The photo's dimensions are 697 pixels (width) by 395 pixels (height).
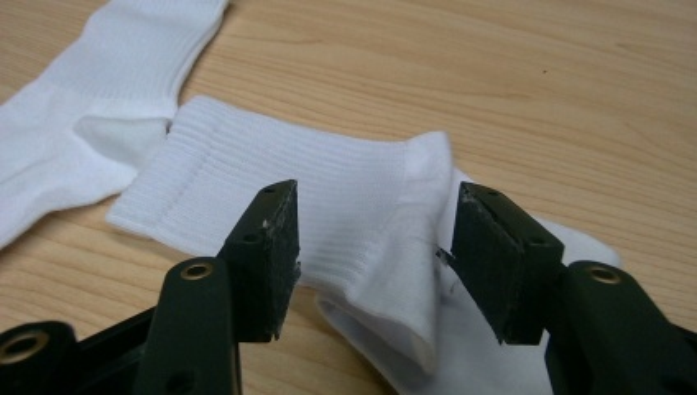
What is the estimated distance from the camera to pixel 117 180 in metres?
0.150

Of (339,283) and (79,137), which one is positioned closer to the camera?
(339,283)

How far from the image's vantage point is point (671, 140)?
160 millimetres

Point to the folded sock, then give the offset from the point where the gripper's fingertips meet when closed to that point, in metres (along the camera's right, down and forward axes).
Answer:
(387,223), offset (0.004, 0.002, 0.009)

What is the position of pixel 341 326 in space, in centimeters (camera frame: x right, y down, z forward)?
(-0.2, 4.2, 11.7)

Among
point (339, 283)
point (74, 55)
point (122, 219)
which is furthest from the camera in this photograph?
point (74, 55)

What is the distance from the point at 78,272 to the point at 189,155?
0.191ft

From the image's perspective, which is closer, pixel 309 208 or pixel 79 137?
pixel 309 208

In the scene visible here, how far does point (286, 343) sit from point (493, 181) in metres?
0.103

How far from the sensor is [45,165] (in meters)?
0.154

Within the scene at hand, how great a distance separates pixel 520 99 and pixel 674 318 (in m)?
0.107

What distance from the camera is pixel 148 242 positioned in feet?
0.446

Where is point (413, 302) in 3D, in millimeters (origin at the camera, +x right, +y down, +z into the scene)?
(18, 28, 96)

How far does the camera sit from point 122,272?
0.130 meters

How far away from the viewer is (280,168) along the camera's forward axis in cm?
14.6

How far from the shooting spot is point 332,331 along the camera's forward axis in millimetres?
119

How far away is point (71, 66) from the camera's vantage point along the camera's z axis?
186mm

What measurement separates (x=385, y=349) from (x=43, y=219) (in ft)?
0.467
